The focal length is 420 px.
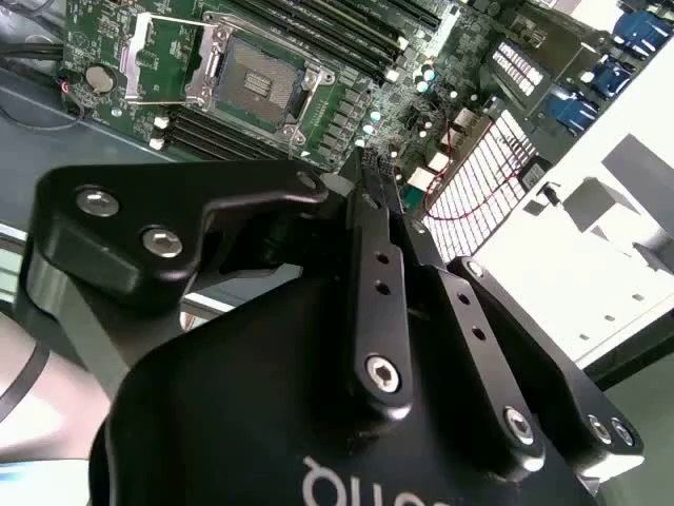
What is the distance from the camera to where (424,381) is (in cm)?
8.4

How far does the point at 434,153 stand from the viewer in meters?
0.32

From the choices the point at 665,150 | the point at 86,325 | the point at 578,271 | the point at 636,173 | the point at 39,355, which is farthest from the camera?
the point at 578,271

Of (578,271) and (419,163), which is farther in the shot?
(578,271)

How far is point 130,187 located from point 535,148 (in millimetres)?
225

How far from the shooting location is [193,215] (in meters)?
0.08

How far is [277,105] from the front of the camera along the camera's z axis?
13.03 inches

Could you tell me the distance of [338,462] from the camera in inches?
2.44

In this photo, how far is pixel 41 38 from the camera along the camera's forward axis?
32.5cm

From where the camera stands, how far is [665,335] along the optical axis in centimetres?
165.1

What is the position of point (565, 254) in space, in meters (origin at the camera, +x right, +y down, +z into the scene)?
(0.242, 0.003, 0.436)

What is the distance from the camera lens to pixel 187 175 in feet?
0.30

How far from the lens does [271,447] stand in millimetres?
59

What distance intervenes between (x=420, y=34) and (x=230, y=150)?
177 millimetres

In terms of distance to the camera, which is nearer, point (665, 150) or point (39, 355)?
point (665, 150)

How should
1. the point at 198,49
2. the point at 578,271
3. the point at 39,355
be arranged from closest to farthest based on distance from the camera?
the point at 198,49 → the point at 39,355 → the point at 578,271

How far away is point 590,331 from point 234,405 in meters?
0.56

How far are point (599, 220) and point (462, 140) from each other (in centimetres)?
14.6

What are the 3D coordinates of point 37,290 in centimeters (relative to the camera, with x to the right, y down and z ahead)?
(-5.5, 0.7, 7.7)

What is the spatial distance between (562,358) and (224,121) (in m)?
0.31

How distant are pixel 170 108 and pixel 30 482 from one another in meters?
0.36

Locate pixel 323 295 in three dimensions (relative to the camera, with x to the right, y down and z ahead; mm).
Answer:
(-2, 10, 93)

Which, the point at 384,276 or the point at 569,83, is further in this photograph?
the point at 569,83
